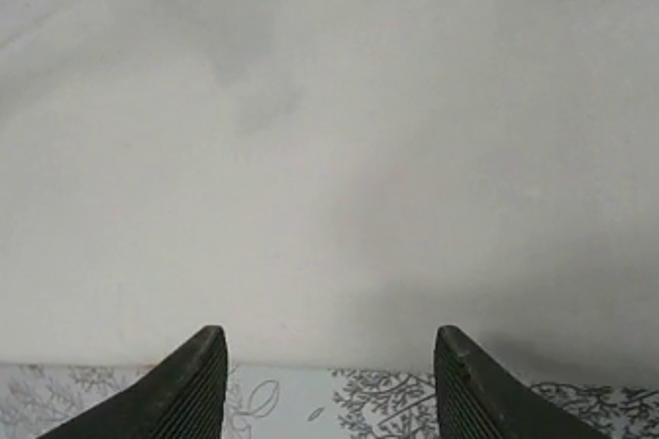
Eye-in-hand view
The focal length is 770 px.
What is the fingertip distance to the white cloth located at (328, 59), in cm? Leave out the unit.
7.0
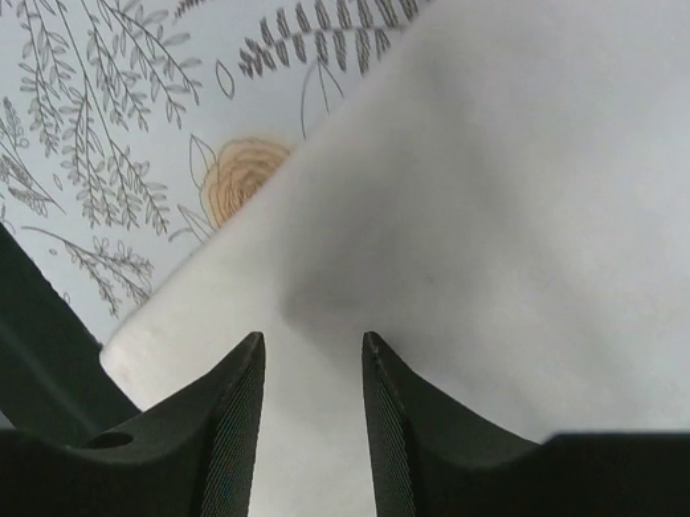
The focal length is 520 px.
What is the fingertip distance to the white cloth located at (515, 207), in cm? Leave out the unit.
6.6
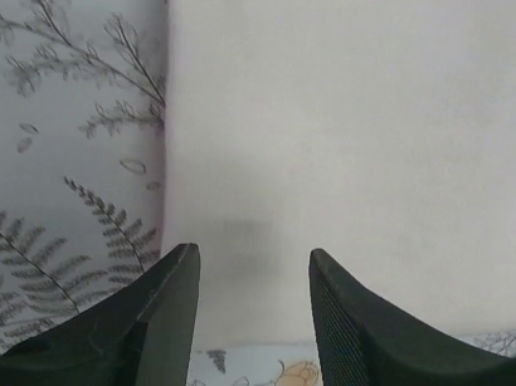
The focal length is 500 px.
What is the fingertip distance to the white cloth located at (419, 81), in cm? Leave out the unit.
8.2
